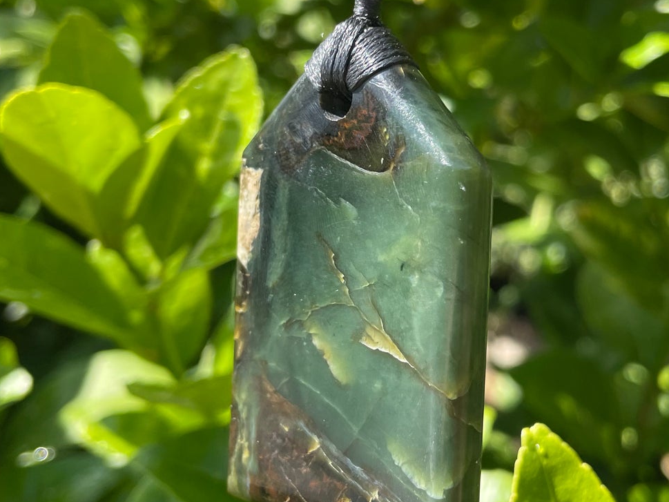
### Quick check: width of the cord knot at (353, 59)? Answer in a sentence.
A gripper closing on the cord knot at (353, 59) needs an opening of about 0.7 cm.

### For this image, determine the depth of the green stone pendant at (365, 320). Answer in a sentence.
The range from the camera to the green stone pendant at (365, 320) is 19.0 cm.

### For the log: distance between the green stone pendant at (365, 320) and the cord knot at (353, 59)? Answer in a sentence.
In the real scene, the green stone pendant at (365, 320) and the cord knot at (353, 59) are separated by 3.2 cm, point to point.

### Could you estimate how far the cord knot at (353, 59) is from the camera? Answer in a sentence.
The distance from the camera to the cord knot at (353, 59) is 19.3 cm.

